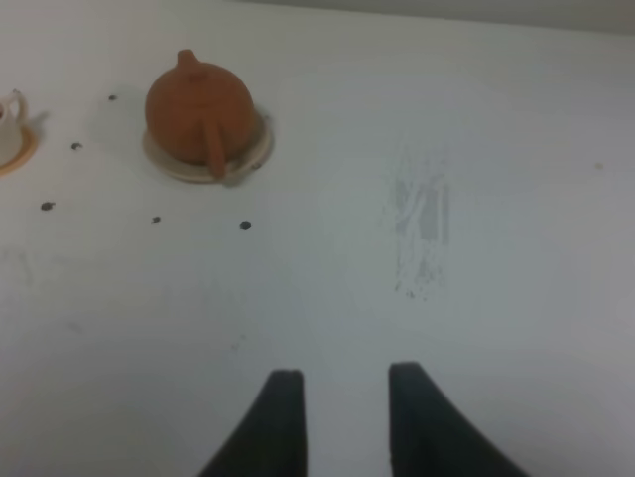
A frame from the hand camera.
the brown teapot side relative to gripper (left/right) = left
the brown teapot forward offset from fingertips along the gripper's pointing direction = 37.1 cm
